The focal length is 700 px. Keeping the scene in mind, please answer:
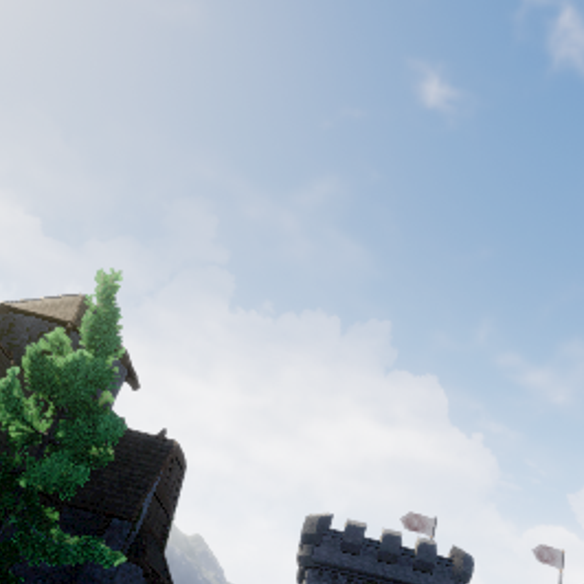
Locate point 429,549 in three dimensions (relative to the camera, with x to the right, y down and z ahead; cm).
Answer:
(948, 1749, 4626)

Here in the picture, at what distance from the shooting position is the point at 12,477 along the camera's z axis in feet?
51.0

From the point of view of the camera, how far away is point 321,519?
47.4 m

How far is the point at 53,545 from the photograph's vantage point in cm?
1355

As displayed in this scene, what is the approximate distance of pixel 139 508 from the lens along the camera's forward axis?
23.4 m

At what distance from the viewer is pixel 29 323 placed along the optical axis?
88.6 ft

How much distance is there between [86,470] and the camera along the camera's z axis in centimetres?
1422

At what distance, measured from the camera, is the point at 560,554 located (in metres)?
55.4

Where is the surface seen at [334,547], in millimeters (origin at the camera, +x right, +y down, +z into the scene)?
(3175, 17158, 46936)

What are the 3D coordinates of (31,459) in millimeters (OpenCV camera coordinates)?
(-4946, 3352, 15061)

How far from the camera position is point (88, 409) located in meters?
16.7

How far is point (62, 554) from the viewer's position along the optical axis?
13.5m
